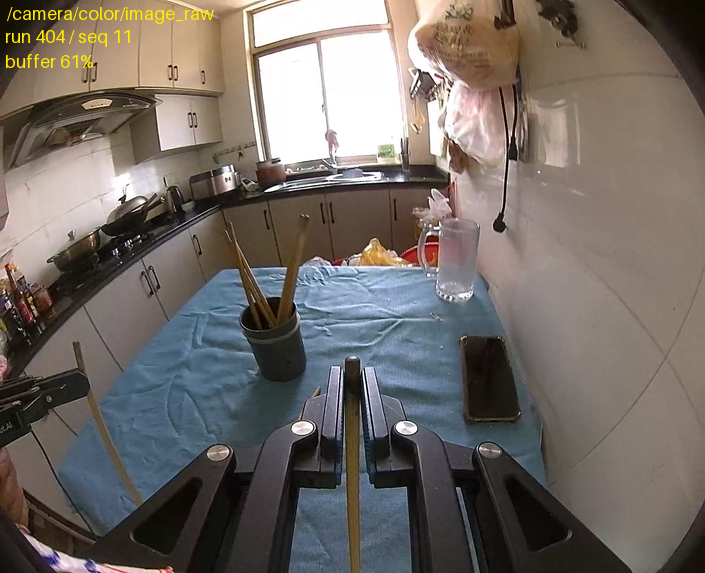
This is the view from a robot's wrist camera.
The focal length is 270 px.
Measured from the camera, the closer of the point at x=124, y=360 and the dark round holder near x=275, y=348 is the dark round holder near x=275, y=348.
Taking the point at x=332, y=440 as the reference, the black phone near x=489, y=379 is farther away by 258 mm.
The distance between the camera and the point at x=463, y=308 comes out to 487 mm.
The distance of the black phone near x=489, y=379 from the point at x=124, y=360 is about 1316 mm.
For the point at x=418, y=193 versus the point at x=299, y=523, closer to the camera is the point at x=299, y=523.
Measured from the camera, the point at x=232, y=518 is 53 mm away.
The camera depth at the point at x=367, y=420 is 85 mm.
